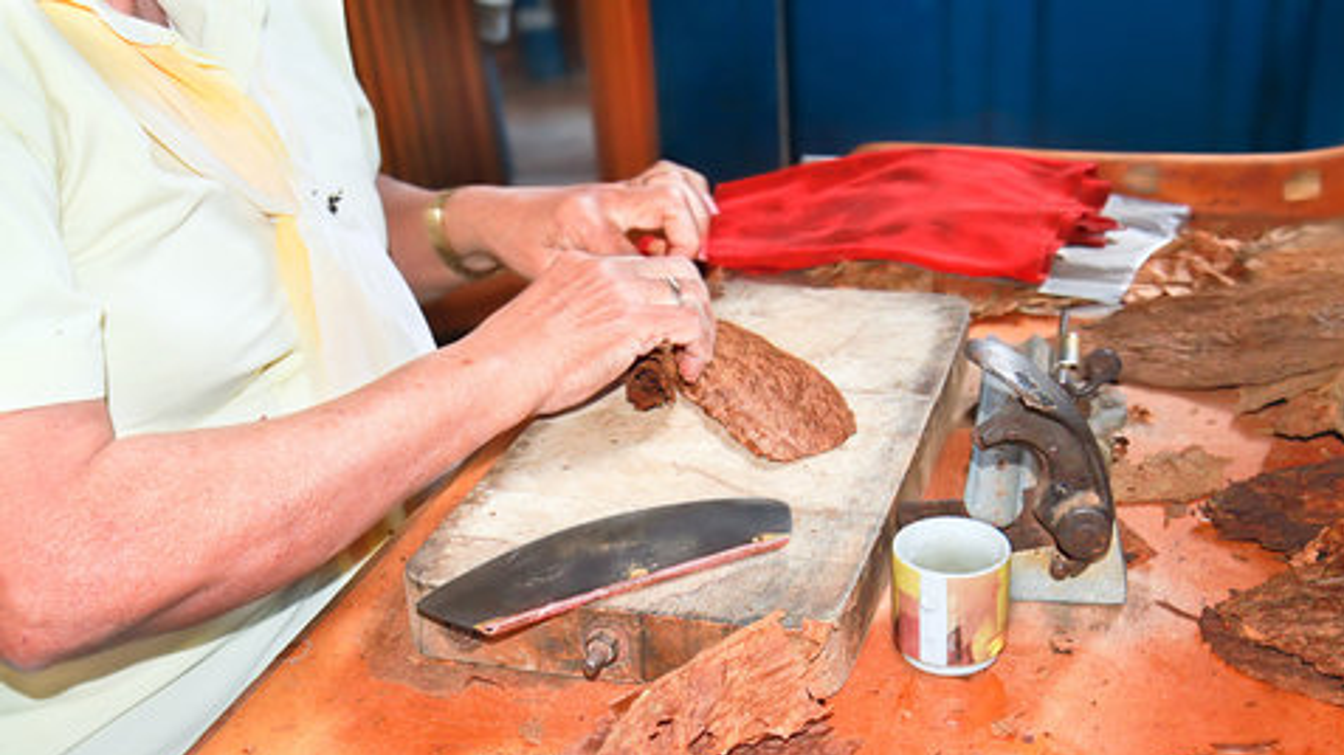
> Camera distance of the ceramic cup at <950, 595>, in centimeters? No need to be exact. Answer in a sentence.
The estimated depth of the ceramic cup at <950, 595> from the camera is 103 cm.
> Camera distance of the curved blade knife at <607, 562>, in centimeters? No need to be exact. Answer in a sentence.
The estimated depth of the curved blade knife at <607, 562> from the camera is 109 cm.
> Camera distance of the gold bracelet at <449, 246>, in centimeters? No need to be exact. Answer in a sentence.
The estimated depth of the gold bracelet at <449, 246> from the camera is 144 cm.
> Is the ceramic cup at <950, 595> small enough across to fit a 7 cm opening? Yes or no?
Yes
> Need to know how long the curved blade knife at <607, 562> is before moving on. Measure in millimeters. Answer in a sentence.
Measured along its longest side, the curved blade knife at <607, 562> is about 201 mm.
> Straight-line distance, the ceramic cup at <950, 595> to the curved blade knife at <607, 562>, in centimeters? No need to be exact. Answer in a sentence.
Going straight from the ceramic cup at <950, 595> to the curved blade knife at <607, 562> covers 18 cm.
